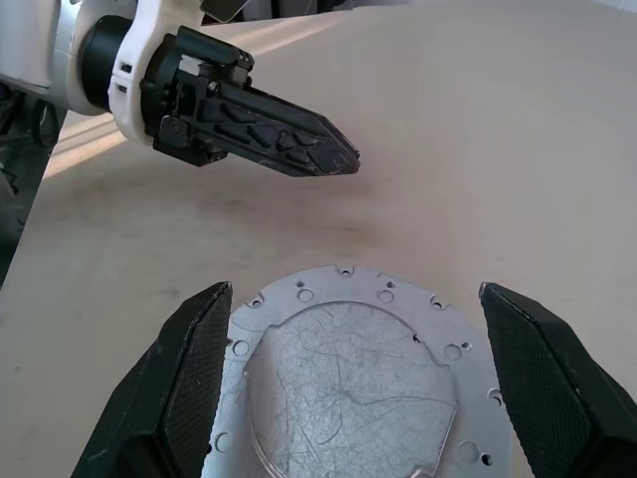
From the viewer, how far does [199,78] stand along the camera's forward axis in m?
0.16

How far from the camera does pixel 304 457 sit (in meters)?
0.09

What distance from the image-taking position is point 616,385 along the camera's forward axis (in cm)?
6.7

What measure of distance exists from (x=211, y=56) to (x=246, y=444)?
0.463 ft

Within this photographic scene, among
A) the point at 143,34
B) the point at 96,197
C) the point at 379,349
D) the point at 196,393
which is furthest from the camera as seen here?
the point at 96,197

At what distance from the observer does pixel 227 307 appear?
0.327 feet

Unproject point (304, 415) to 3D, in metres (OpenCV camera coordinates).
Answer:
(-0.002, 0.044, 0.096)

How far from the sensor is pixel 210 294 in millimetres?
94

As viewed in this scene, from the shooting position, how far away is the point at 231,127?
0.16 m

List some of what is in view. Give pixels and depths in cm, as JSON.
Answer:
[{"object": "lid", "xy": [351, 383], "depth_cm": 10.1}]

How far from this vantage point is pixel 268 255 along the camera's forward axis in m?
0.20

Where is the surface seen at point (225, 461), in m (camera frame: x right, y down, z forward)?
(-0.020, 0.052, 0.091)

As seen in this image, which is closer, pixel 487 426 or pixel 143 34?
pixel 487 426

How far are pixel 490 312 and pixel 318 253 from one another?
11.2cm

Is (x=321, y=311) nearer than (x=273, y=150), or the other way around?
(x=321, y=311)

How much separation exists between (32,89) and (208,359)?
0.512ft

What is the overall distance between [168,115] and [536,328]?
153 mm

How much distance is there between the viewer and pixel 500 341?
8.9 centimetres
